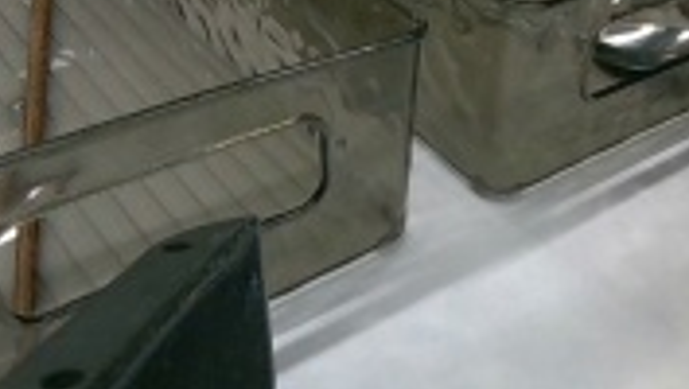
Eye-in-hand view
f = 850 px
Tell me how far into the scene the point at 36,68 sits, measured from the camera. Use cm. 34.0cm
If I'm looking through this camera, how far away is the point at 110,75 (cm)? 34.5cm
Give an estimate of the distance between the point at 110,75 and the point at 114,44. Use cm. 2.2cm
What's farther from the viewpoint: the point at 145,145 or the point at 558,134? the point at 558,134
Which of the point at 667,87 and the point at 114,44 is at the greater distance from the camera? the point at 114,44
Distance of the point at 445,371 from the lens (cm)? 23.5cm
